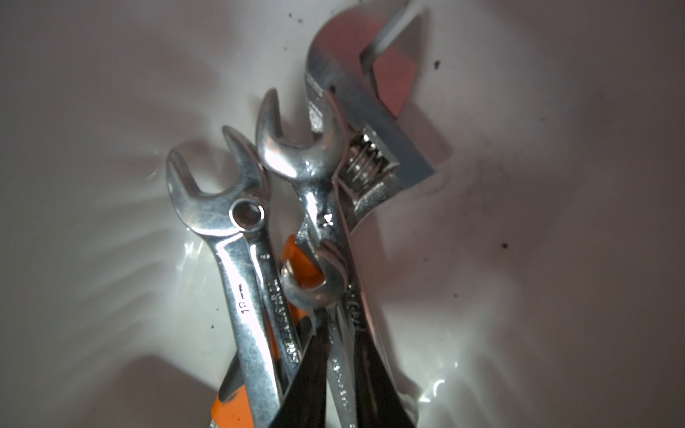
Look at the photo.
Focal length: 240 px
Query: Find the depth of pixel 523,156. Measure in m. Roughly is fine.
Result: 0.09 metres.
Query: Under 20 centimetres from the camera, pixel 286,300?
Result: Yes.
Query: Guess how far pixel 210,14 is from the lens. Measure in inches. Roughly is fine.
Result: 3 inches.
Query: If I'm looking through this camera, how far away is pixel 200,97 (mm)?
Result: 90 millimetres.
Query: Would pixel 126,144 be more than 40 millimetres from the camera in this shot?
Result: Yes.
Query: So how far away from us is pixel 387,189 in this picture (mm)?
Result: 89 millimetres.
